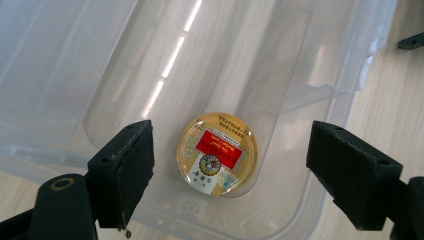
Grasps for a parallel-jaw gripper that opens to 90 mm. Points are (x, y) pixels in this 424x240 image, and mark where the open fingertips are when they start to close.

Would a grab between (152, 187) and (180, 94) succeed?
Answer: No

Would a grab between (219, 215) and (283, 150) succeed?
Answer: No

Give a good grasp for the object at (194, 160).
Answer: [[203, 200], [226, 106]]

